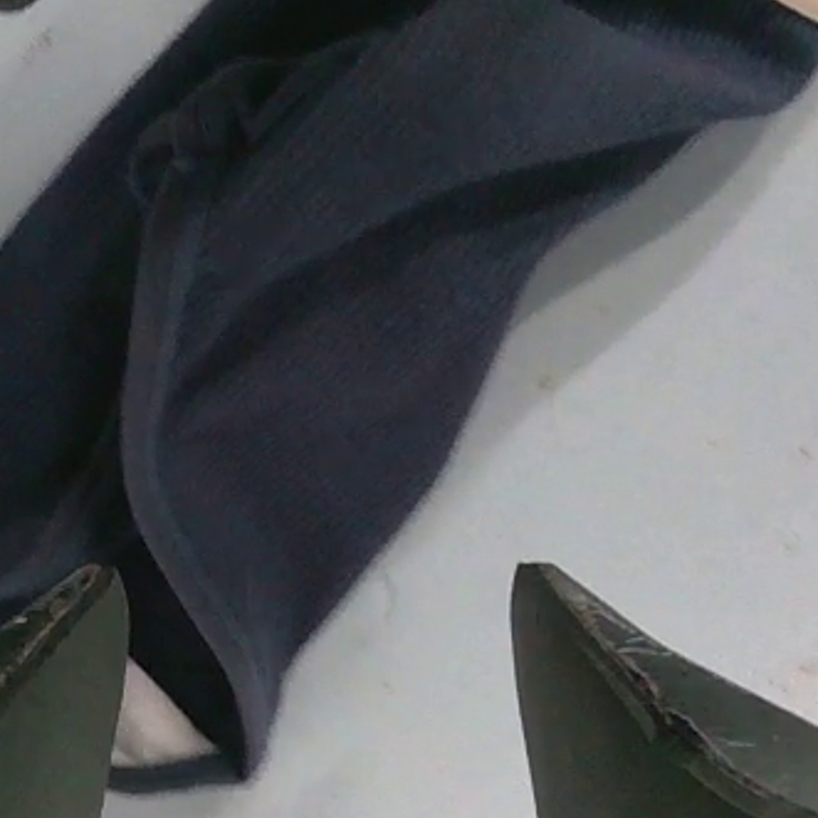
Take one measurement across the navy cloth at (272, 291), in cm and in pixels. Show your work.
Physical size ≈ 8.7 cm
Endpoints: (85, 141), (456, 438)
Size in pixels = sqrt((456 - 85)^2 + (438 - 141)^2) = 475 px
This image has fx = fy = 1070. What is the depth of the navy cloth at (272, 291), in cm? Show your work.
Distance from the camera = focal length * physical size / size in pixels = 1070 * 8.7 / 475 = 19.6 cm
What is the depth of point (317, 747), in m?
0.22
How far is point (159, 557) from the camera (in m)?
0.18
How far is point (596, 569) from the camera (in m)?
0.21
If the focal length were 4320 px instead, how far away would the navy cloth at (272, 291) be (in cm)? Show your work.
Distance from the camera = focal length * physical size / size in pixels = 4320 * 8.7 / 475 = 79.1 cm
